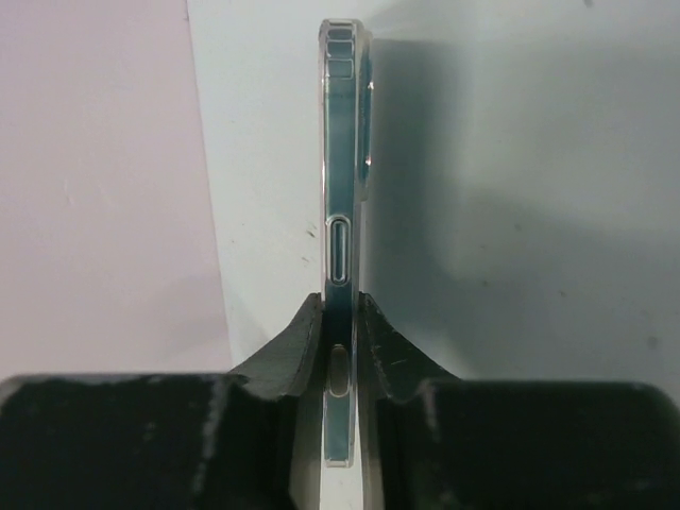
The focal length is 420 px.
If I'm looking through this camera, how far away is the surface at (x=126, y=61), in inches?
Close to 14.0in.
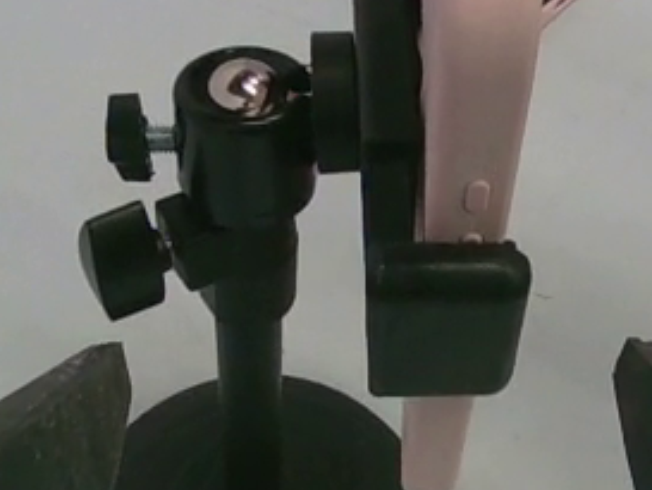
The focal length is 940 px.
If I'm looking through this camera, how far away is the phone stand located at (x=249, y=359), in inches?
Close to 9.0in.
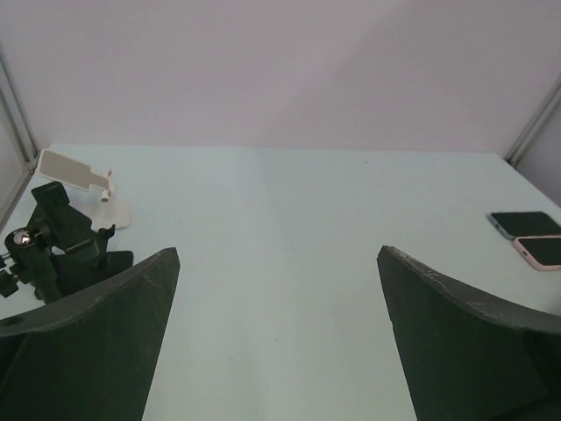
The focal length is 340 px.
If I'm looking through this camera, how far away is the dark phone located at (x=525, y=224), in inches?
Close to 27.6in.
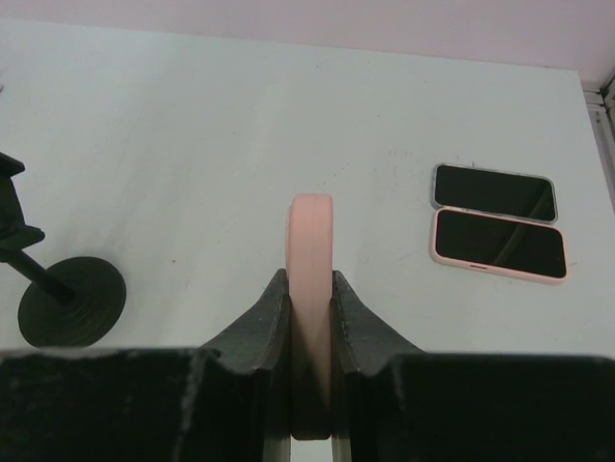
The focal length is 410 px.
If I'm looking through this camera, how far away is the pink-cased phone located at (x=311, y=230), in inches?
Close to 4.5in.
